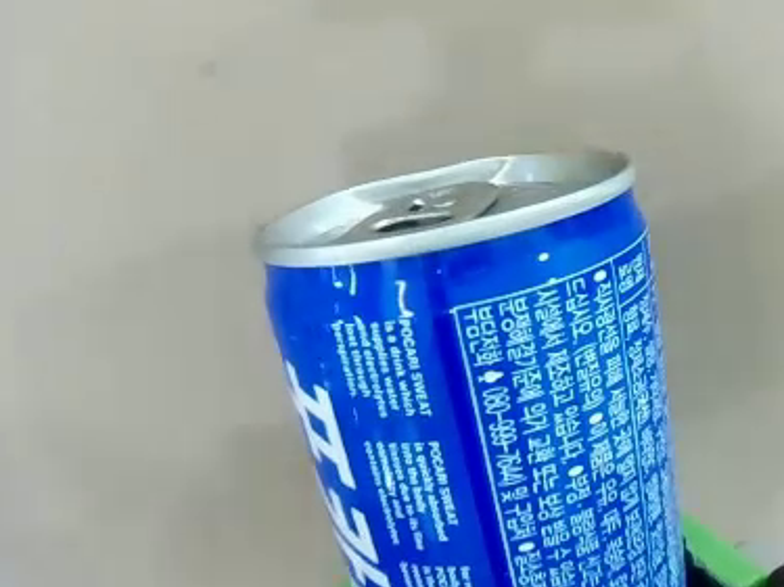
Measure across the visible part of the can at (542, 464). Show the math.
Actual size ≈ 4.7 cm
Edges: (327, 507), (670, 439)
Size in pixels = √((670 - 327)² + (507 - 439)²) = 350 px
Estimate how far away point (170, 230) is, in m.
0.157
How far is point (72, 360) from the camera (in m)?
0.164
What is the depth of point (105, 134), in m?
0.149
